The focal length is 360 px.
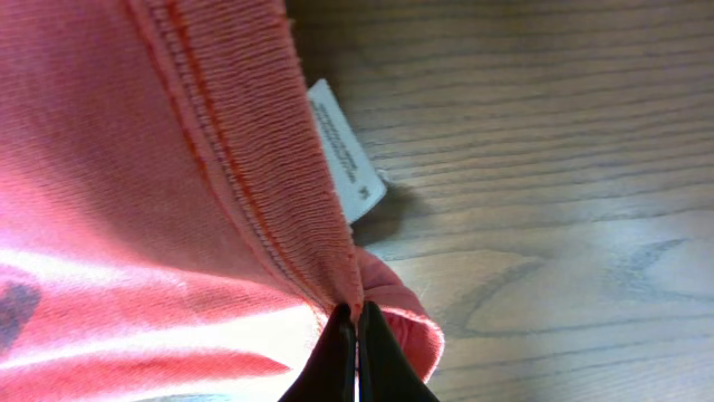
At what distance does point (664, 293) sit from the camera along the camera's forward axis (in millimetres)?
198

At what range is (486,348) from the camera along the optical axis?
192mm

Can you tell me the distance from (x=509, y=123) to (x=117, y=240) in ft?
0.452

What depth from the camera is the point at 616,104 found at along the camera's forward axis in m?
0.137

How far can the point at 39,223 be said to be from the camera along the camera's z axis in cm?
10.5

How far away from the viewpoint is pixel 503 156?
13.9cm

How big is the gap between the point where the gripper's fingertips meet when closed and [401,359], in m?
0.030

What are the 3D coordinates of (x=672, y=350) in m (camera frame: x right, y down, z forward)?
(0.201, 0.095, 0.227)

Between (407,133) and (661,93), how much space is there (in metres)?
0.102

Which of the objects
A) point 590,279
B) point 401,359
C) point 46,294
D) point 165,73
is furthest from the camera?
point 590,279

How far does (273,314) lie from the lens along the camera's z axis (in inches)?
5.09

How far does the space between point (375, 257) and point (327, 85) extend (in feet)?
0.209

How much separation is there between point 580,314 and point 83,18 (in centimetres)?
24.0

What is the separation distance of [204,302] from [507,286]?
0.439 ft

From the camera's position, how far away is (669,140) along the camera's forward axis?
150mm

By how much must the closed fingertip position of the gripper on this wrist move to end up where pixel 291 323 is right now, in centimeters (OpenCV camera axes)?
(-2.3, 1.1, 4.0)

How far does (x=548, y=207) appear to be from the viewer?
154mm

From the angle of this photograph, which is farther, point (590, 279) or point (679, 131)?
point (590, 279)

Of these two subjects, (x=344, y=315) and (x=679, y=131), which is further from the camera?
(x=679, y=131)

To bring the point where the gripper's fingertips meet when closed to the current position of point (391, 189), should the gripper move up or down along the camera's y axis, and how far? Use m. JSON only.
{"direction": "up", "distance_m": 0.039}

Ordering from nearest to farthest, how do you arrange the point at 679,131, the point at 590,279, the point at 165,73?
the point at 165,73
the point at 679,131
the point at 590,279

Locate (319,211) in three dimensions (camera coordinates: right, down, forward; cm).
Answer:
(-1.0, 0.3, 10.4)

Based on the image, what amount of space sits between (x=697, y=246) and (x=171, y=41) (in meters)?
0.250

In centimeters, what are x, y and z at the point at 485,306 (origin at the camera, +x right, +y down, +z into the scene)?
(6.4, 5.2, 17.6)

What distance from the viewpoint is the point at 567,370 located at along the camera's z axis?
0.709 ft

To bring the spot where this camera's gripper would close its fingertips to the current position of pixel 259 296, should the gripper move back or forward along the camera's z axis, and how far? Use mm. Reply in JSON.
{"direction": "forward", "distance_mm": 30}

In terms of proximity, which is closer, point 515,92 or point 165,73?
point 165,73
